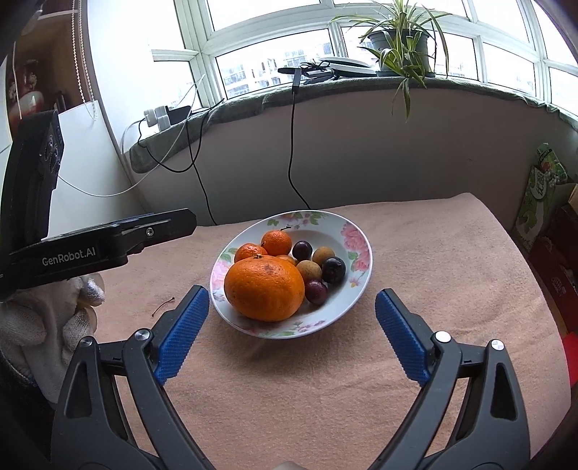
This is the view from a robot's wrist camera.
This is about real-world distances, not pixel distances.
dist point (427,295) to point (121,228) = 25.2 cm
point (218,264) vs point (288,397) depth delta = 11.5 cm
more distant of point (306,300) / point (292,314) = point (306,300)
point (427,295) distance from viewpoint = 18.7 cm
